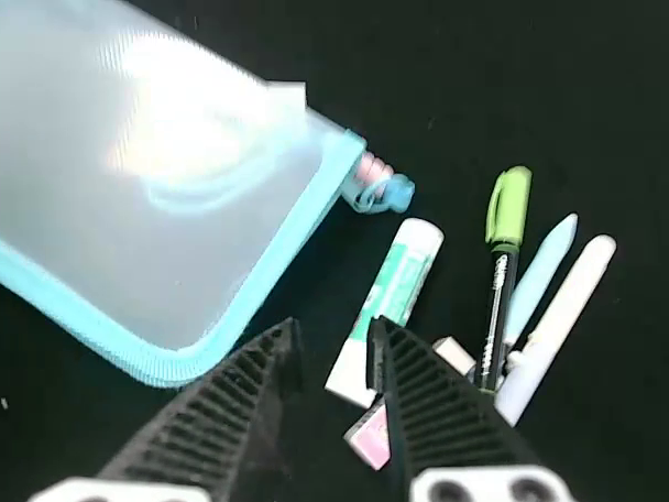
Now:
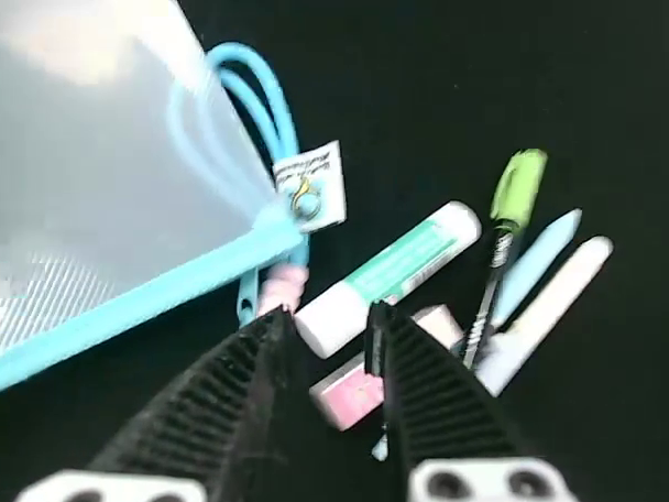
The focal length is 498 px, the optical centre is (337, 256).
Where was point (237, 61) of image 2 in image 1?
hidden
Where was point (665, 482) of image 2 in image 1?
out of view
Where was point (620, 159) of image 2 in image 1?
[610, 153]
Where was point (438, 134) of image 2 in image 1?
[423, 174]
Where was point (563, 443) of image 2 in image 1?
[599, 444]
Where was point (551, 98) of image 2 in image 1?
[529, 112]
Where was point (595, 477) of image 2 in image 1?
[638, 471]
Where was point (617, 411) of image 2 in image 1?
[651, 403]
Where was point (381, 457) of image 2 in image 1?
hidden
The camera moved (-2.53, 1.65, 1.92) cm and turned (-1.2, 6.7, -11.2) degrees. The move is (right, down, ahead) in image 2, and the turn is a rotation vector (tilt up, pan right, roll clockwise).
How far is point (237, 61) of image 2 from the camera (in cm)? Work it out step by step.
Same point in image 1: hidden, so can't triangulate
Estimated depth: about 20.8 cm
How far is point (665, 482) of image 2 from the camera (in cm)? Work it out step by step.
Same point in image 1: out of view, so can't triangulate
Estimated depth: about 22.4 cm
